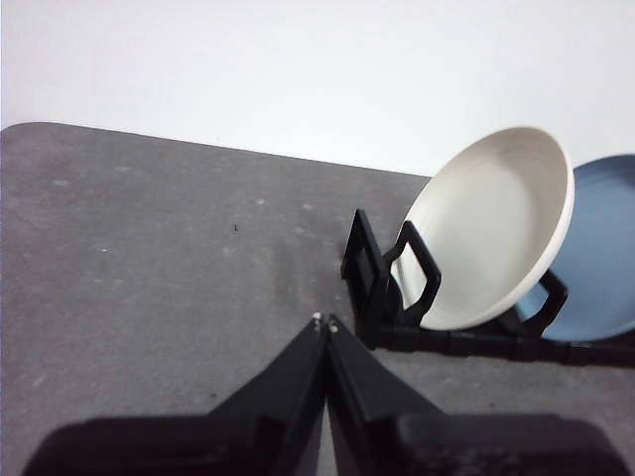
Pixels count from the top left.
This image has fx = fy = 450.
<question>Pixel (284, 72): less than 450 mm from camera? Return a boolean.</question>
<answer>false</answer>
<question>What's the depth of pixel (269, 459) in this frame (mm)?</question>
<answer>Approximately 62 mm.</answer>
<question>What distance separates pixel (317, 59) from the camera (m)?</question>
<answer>Roughly 0.717 m from the viewpoint.</answer>
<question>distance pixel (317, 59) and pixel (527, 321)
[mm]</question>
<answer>Roughly 508 mm.</answer>
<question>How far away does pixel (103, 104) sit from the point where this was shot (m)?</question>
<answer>Estimated at 0.708 m.</answer>
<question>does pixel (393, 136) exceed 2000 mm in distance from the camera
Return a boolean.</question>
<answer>false</answer>
